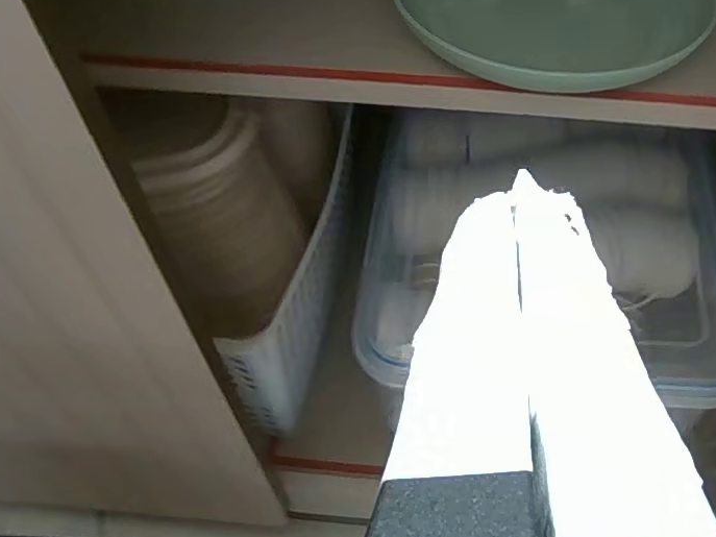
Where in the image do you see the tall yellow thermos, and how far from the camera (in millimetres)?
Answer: Not in frame
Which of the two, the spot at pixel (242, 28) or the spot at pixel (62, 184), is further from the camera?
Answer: The spot at pixel (242, 28)
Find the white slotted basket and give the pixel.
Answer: (290, 338)
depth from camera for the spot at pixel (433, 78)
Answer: 378 mm
